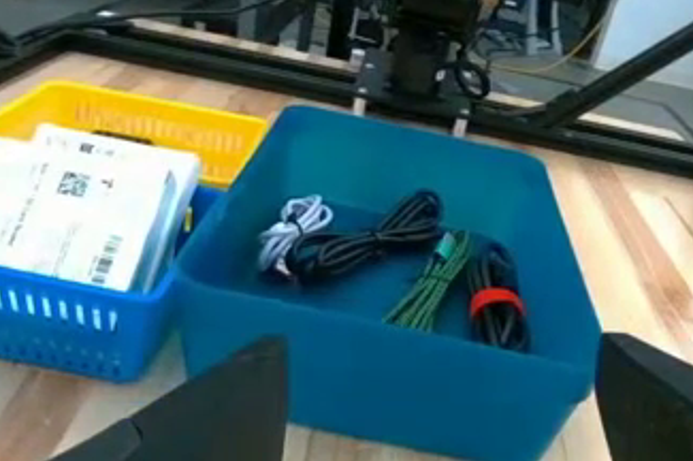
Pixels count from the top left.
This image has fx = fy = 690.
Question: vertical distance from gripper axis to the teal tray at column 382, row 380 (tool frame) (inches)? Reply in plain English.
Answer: Shift 3.8 inches down to line up.

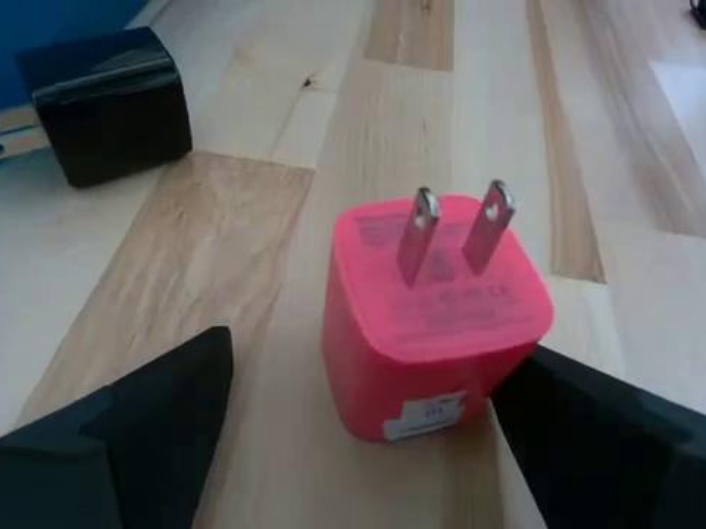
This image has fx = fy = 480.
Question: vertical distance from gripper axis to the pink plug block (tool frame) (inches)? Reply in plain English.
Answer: Shift 0.9 inches up to line up.

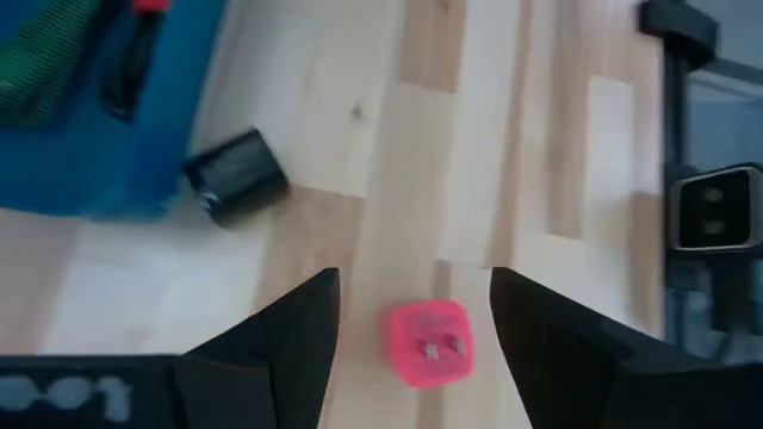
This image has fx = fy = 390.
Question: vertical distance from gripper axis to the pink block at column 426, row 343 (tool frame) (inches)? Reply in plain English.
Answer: Shift 2.0 inches down to line up.

